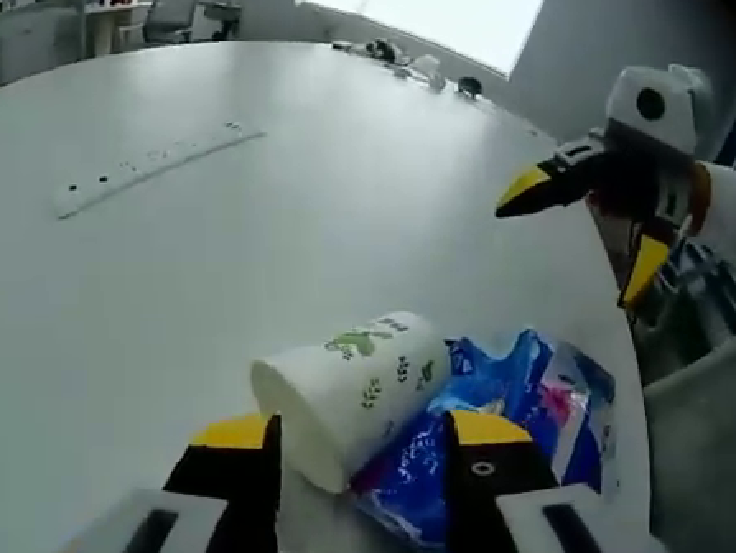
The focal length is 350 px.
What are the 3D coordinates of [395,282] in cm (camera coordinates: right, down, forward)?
(2.3, 0.5, 28.7)

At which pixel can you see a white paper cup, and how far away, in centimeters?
(351, 389), 12.7 centimeters

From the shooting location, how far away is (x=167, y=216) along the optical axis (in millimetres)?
251

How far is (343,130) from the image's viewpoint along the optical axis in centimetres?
50.0

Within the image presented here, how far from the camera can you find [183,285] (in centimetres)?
21.2

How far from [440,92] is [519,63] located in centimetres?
116.2

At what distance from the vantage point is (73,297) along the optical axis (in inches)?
6.61

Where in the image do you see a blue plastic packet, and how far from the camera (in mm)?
(524,412), 160 mm

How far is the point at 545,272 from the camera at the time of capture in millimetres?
394

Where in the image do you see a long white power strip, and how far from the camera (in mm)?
[153,162], 296 mm

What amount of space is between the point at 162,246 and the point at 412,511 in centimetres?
23.6

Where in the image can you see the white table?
(22, 300)

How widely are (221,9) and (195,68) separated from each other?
2267 mm

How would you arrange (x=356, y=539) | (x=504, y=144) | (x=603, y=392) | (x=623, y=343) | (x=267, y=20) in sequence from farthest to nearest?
(x=267, y=20), (x=504, y=144), (x=623, y=343), (x=603, y=392), (x=356, y=539)

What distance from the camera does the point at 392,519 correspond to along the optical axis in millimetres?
113

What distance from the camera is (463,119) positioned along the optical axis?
89.6cm

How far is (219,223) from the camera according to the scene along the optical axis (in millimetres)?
267

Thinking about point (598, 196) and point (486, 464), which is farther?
point (598, 196)

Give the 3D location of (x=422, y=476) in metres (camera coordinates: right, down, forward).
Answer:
(0.025, 0.090, 0.137)

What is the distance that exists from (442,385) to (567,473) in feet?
0.328

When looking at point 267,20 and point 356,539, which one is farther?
point 267,20
